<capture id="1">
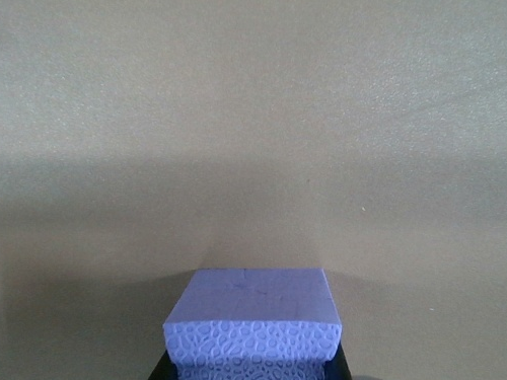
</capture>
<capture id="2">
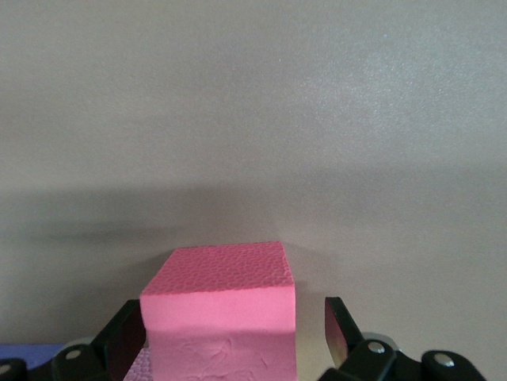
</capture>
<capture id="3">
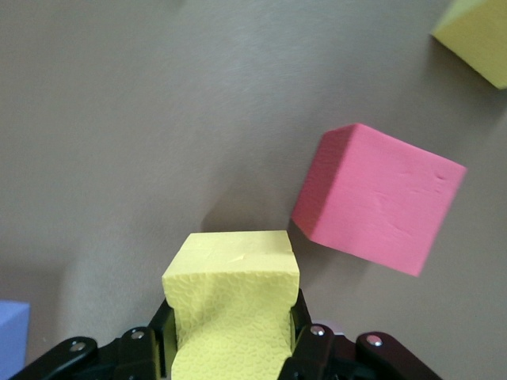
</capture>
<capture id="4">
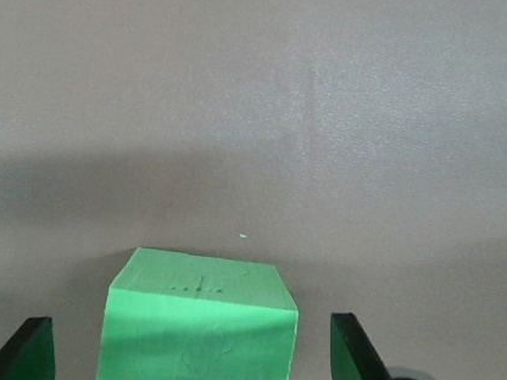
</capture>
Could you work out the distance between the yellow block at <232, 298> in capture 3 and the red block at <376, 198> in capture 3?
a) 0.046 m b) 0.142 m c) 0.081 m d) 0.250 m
c) 0.081 m

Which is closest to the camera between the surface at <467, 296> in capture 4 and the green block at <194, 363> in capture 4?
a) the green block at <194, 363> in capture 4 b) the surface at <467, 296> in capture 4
a) the green block at <194, 363> in capture 4

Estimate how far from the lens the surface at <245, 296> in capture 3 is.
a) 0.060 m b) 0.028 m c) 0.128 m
c) 0.128 m

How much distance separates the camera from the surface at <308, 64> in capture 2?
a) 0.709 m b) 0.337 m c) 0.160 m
c) 0.160 m

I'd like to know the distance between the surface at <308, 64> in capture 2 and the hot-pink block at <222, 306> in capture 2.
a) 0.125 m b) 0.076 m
a) 0.125 m

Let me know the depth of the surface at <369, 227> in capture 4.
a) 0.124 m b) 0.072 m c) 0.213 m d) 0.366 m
c) 0.213 m

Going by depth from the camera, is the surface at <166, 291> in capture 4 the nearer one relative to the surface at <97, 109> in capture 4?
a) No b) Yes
b) Yes

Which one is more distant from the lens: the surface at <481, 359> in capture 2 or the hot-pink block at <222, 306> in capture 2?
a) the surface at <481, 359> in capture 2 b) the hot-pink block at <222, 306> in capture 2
a) the surface at <481, 359> in capture 2

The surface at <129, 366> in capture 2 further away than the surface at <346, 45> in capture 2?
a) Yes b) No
b) No

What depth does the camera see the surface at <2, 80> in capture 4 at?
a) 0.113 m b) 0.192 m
b) 0.192 m

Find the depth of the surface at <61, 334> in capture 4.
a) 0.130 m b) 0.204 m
b) 0.204 m

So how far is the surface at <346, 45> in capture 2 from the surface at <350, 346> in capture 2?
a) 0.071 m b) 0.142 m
b) 0.142 m

